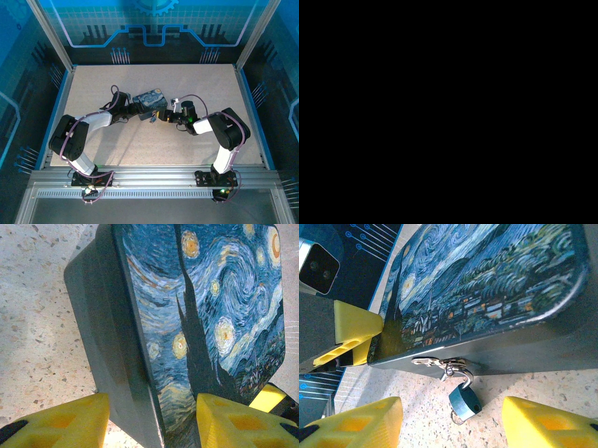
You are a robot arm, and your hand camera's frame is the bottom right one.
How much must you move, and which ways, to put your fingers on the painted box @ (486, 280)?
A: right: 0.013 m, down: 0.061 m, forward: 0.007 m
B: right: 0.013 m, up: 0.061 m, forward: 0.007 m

B

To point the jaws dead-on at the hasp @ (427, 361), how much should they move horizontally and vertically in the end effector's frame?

left: 0.014 m, up: 0.012 m

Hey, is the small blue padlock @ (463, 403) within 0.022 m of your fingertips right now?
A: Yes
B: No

B

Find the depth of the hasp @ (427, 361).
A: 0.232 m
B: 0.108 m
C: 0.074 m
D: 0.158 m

B

